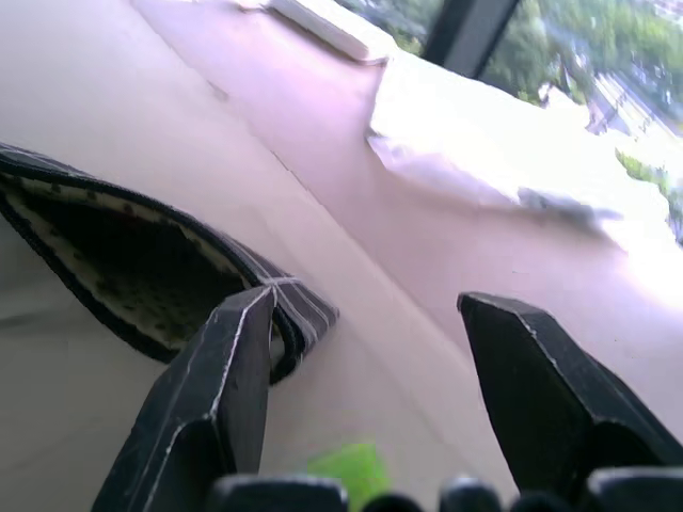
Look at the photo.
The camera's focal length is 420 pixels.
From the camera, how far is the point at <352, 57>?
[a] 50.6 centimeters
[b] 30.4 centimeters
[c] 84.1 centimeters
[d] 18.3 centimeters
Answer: a
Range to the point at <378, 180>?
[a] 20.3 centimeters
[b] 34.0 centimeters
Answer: b
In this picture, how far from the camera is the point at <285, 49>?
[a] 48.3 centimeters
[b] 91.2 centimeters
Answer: a
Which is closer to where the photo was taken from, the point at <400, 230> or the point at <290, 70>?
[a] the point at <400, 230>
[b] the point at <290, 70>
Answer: a
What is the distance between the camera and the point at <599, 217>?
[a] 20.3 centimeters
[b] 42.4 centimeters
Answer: b
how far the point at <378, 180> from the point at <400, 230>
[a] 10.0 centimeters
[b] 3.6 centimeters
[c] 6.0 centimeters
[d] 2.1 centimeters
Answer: c
